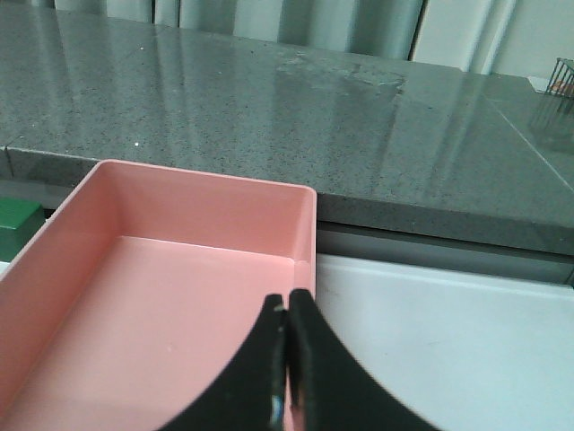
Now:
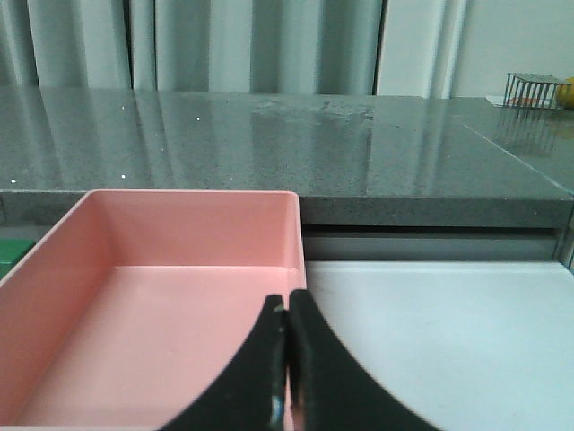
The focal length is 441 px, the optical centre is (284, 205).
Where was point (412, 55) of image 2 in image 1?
[458, 22]
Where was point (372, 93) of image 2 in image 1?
[408, 58]
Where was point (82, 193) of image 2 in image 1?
[93, 162]
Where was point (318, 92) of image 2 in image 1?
[351, 49]
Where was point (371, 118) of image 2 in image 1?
[403, 94]
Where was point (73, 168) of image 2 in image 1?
[85, 126]
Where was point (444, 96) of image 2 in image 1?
[484, 71]
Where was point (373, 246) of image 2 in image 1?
[386, 248]
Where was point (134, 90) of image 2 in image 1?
[155, 24]
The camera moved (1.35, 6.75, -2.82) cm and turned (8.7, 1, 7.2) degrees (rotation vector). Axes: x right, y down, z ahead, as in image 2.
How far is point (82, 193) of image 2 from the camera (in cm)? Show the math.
Same point in image 1: (93, 162)
Lens distortion: small
Corrected for the turn = (93, 162) rotated by (-8.7, -1, -7.2) degrees = (84, 254)
Parallax in y = 254 - 193 = 61 px
Pixels from centre = 254 - 205 = 49 px
Depth = (focal length * move down - pixels from centre * move ahead) / parallax = (441 * 6.75 - 49 * (-2.82)) / 61 = (2976.75 - (-138.18)) / 61 = 3114.93 / 61 = 51.1 cm
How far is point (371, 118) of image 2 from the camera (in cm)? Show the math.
Same point in image 1: (403, 94)
Lens distortion: small
Corrected for the turn = (403, 94) rotated by (-8.7, -1, -7.2) degrees = (381, 150)
Parallax in y = 150 - 118 = 32 px
Pixels from centre = 150 - 205 = -55 px
Depth = (focal length * move down - pixels from centre * move ahead) / parallax = (441 * 6.75 - (-55) * (-2.82)) / 32 = (2976.75 - 155.1) / 32 = 2821.65 / 32 = 88.2 cm
